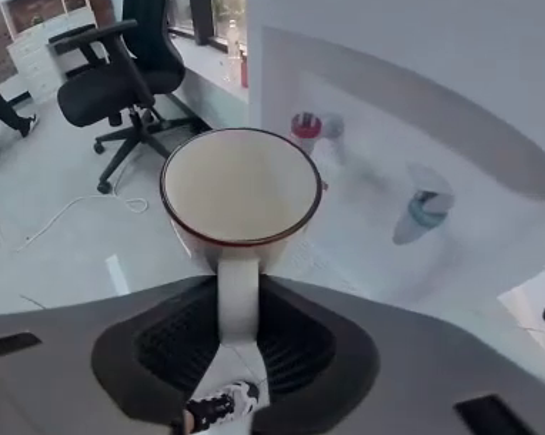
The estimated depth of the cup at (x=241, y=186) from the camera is 0.109 metres.
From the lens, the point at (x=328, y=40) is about 0.113 metres away.
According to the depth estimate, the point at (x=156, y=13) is 0.507 metres from the camera.
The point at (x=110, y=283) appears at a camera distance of 0.705 metres.
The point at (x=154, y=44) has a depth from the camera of 0.602 metres.
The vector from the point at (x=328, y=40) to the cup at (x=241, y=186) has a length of 0.116 metres.
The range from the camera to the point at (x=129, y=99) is 0.609 metres.
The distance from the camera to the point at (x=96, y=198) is 0.872 metres.
